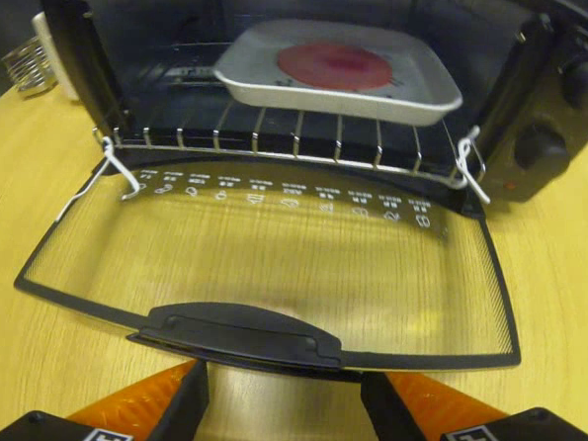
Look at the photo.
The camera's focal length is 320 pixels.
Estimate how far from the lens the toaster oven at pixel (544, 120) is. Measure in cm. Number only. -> 13.0
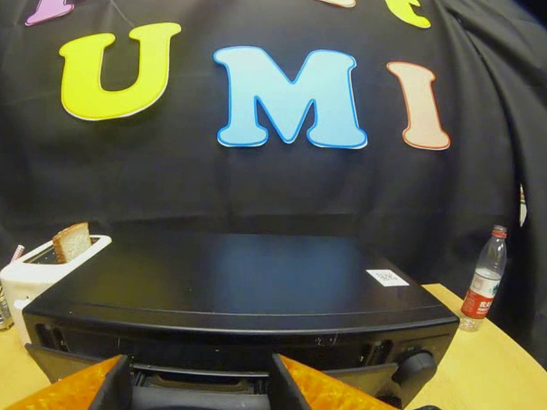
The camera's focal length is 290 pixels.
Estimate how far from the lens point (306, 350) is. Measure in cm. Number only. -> 14.8
